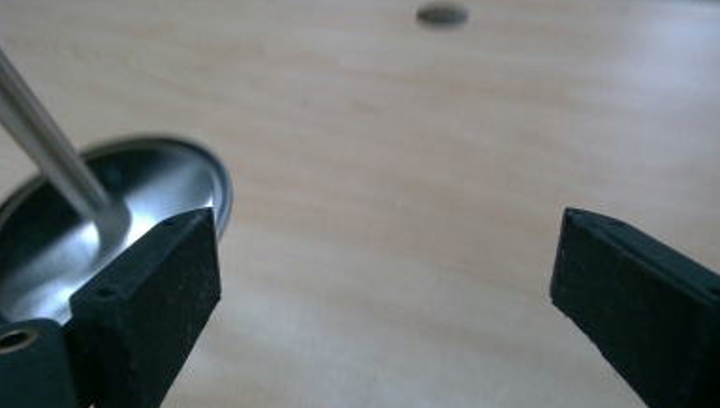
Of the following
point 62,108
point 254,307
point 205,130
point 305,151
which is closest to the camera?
point 254,307

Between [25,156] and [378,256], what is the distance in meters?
0.262

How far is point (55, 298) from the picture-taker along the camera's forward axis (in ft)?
0.670

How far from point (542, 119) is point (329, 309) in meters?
0.194

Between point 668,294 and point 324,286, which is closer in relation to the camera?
point 668,294

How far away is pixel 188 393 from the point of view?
0.169m

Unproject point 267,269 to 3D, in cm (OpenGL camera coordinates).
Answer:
(-4.7, -3.4, -20.8)

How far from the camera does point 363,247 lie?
0.215 metres

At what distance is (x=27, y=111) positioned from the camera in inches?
7.07

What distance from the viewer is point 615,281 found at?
0.078 metres

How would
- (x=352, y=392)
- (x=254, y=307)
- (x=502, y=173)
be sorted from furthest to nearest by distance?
(x=502, y=173) → (x=254, y=307) → (x=352, y=392)

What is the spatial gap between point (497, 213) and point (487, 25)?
0.225m

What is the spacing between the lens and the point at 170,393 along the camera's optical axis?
0.169 metres

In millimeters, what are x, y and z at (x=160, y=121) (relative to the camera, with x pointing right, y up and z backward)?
(-148, 61, -298)

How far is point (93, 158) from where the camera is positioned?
0.265 meters

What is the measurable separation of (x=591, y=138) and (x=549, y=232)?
3.46 inches

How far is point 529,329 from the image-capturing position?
0.597ft

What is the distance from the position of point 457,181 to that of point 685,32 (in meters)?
0.271

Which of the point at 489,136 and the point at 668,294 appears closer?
the point at 668,294

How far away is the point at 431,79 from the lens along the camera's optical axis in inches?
12.44

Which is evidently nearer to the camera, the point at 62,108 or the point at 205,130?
the point at 205,130

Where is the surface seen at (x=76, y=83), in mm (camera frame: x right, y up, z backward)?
(-243, 103, -341)

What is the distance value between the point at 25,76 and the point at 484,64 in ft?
1.306
